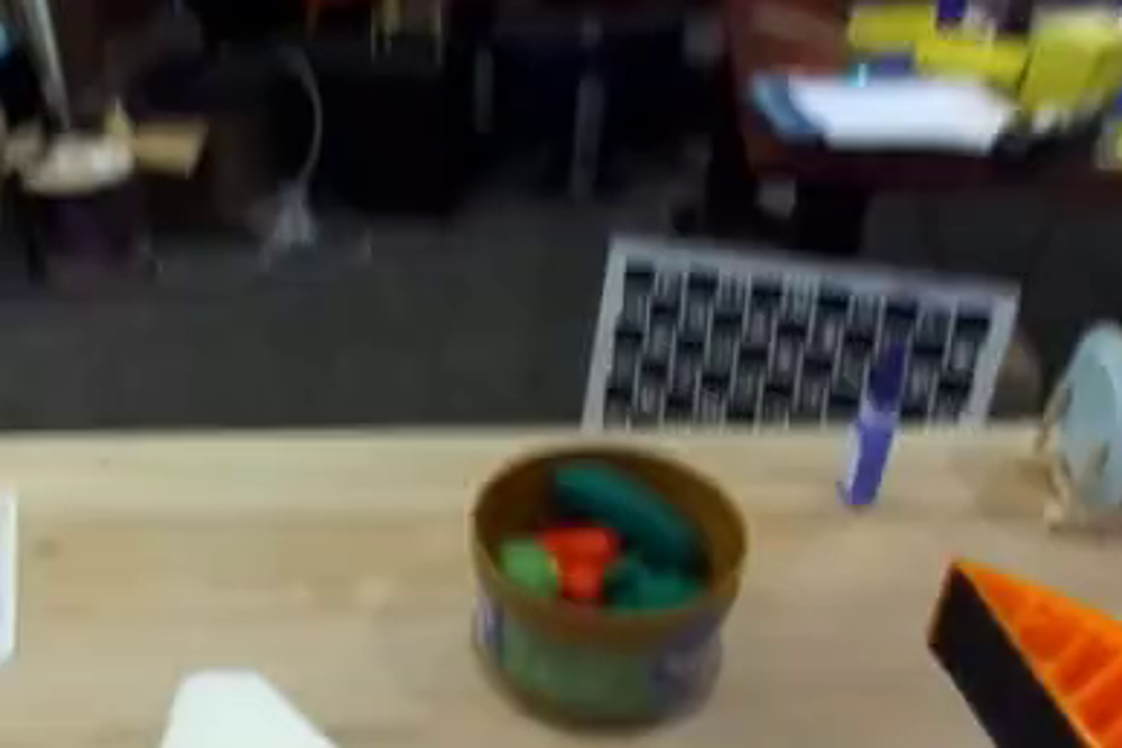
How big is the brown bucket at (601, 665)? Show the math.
Actual size ~ 15.1 cm
Edge pixels: (608, 447), (608, 723)
Size in pixels = 723 - 447 = 276 px
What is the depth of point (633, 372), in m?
1.82
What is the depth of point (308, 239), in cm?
325.4
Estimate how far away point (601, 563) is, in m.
0.56
